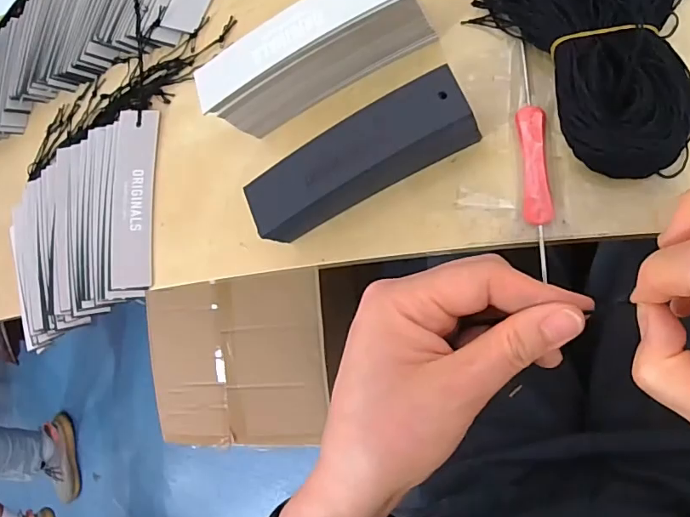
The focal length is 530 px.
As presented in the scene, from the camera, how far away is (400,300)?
0.654ft

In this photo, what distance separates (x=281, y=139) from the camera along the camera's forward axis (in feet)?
1.065

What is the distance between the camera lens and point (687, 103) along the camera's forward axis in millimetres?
204

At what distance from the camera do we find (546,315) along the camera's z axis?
7.27 inches

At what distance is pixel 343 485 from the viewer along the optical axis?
0.650 feet

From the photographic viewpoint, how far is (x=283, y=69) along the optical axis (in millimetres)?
276

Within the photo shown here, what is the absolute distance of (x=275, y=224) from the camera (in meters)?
0.277

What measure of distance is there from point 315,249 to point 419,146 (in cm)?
9.0

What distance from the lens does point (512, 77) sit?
0.879 ft

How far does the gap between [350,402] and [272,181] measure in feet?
0.433

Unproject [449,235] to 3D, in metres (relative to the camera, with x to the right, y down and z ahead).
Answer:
(0.056, -0.012, 0.277)

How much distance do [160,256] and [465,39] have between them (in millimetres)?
244

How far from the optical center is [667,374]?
0.508 feet

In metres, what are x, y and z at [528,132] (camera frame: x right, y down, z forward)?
(0.093, -0.068, 0.260)

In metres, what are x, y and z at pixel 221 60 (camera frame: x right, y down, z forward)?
(-0.077, -0.111, 0.280)
